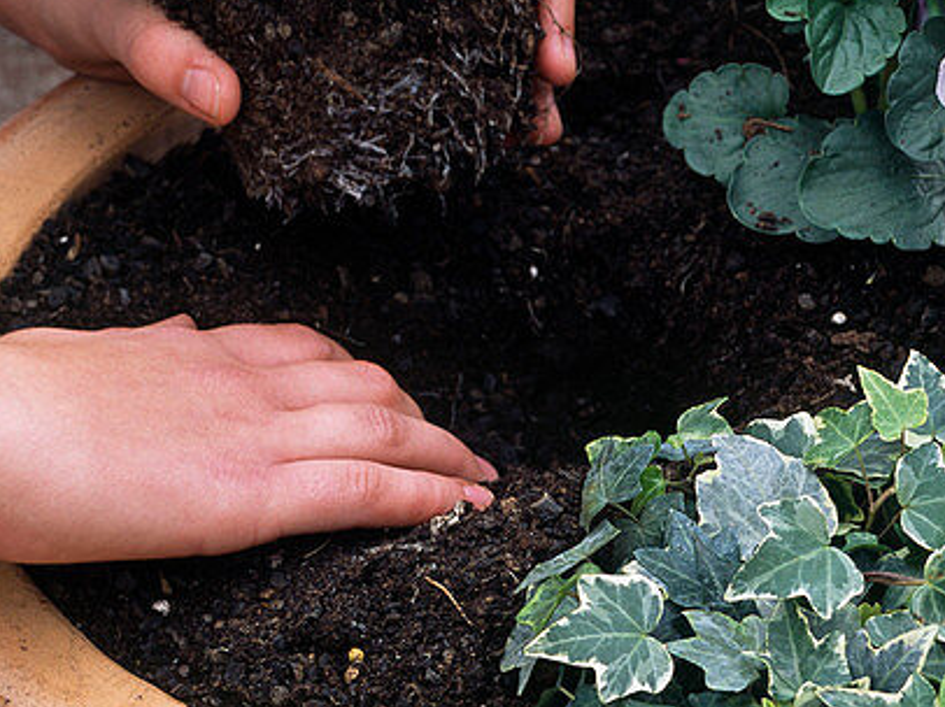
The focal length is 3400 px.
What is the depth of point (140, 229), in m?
0.899
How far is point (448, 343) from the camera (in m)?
0.919
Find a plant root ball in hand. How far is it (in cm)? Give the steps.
Pixel: (361, 70)
Opposite edges: (161, 5), (529, 91)
Apparent span = √((529 − 161)² + (91 − 5)²) = 378 px
True span ≈ 9.4 cm
Distance from the camera = focal length × true span / apparent span = 3400 × 9.4 / 378 = 84.6 cm
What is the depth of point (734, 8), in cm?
92.6
